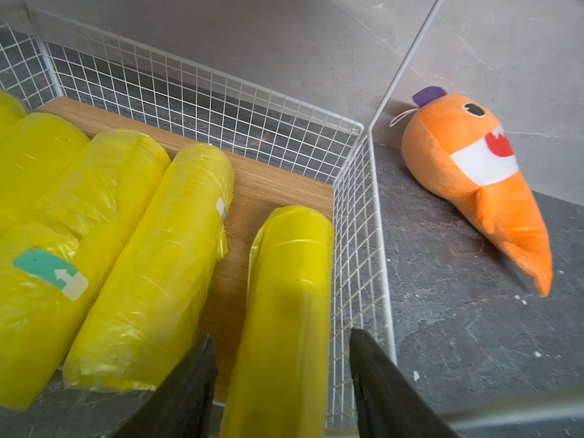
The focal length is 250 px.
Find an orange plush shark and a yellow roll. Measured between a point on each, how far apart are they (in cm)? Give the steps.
Orange plush shark: at (455, 146), depth ≈ 26.8 cm
Yellow roll: at (136, 333), depth ≈ 9.7 cm
Offset in the image plane ≈ 27.0 cm
Depth offset = 26.8 - 9.7 = 17.1 cm
Total distance = sqrt(offset in the image plane^2 + depth offset^2) = sqrt(27.0^2 + 17.1^2) = 32.0 cm
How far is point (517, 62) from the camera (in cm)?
32.5
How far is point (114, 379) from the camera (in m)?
0.087
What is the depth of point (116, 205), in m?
0.137
